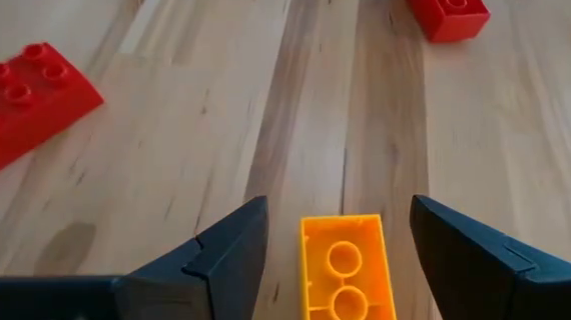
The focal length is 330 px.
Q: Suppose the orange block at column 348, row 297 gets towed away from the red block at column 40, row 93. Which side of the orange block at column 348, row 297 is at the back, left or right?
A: Left.
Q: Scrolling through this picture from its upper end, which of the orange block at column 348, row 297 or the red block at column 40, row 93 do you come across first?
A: The red block.
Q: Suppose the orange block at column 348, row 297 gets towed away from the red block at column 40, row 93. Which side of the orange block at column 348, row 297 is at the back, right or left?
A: Left.
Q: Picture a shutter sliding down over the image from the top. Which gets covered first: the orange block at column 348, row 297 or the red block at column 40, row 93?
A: The red block.
